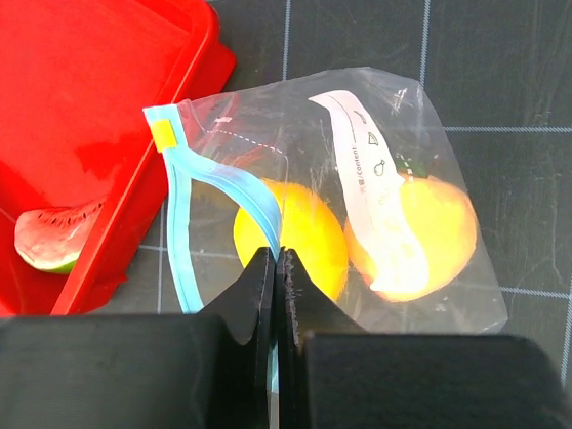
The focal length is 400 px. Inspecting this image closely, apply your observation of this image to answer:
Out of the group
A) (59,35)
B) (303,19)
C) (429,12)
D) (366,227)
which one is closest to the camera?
(366,227)

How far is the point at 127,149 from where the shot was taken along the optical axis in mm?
364

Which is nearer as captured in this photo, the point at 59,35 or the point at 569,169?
the point at 569,169

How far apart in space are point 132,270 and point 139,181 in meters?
0.127

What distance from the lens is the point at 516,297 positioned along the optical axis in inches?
10.71

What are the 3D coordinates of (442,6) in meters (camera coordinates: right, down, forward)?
(0.109, -0.145, 0.276)

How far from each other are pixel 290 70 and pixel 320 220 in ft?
0.457

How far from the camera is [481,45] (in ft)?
0.885

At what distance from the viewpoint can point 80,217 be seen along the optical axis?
0.356 meters

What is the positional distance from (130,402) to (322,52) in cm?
30.9

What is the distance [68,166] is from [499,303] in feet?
1.284

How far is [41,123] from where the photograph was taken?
39.5 cm

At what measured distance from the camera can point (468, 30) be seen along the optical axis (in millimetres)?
271

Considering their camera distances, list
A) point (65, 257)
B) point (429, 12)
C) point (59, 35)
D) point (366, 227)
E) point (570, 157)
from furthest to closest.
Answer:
point (59, 35) → point (65, 257) → point (429, 12) → point (570, 157) → point (366, 227)

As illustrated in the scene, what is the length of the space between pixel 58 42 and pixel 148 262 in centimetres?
23.2

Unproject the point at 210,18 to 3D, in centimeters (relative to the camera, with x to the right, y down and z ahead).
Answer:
(-4.7, -12.2, 24.7)

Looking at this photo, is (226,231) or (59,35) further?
(59,35)

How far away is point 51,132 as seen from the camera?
391 mm

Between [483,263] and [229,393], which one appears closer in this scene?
[229,393]

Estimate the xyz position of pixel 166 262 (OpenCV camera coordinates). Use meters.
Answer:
(-0.107, 0.043, 0.359)

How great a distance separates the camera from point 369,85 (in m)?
0.292

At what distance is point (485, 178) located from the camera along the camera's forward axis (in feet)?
0.898

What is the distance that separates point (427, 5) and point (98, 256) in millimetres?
294
